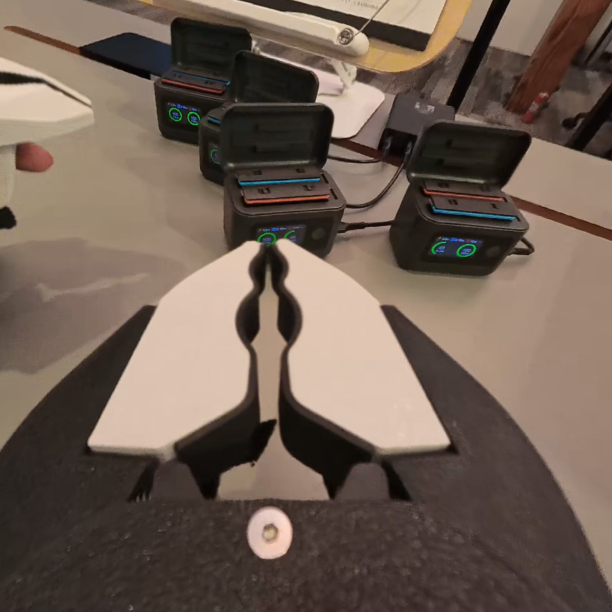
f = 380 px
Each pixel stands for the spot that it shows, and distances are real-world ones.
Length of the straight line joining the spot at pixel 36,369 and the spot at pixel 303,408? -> A string stretched from the spot at pixel 36,369 to the spot at pixel 303,408 would measure 184 mm.
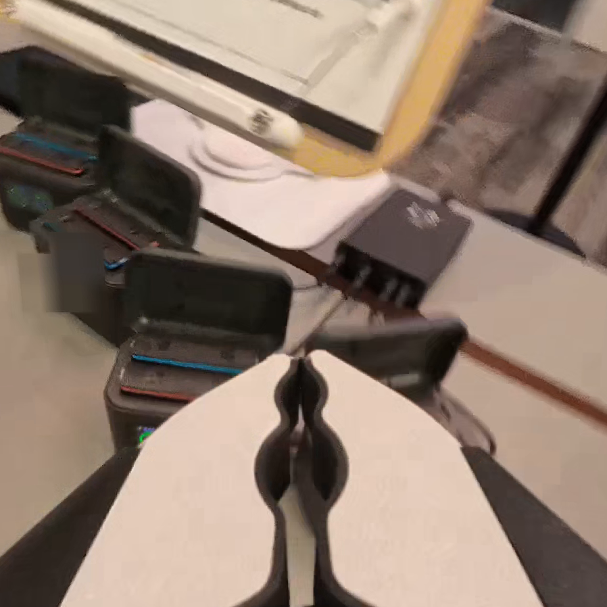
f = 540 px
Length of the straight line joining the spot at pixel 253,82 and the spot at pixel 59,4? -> A string stretched from the spot at pixel 253,82 to the spot at pixel 59,4 would measure 145 mm.
